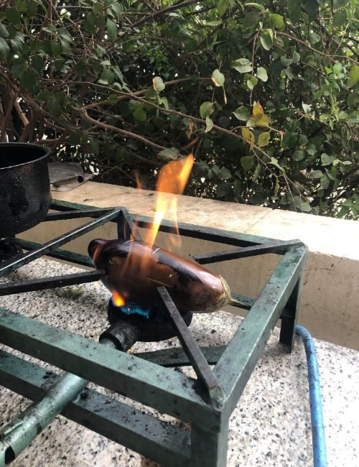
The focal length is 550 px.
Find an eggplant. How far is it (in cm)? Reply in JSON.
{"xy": [156, 273], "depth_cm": 69.0}
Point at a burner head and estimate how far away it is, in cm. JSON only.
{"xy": [139, 326], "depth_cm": 71.1}
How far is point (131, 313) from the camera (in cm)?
72.1
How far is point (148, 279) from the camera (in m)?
0.691
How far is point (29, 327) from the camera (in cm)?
61.7
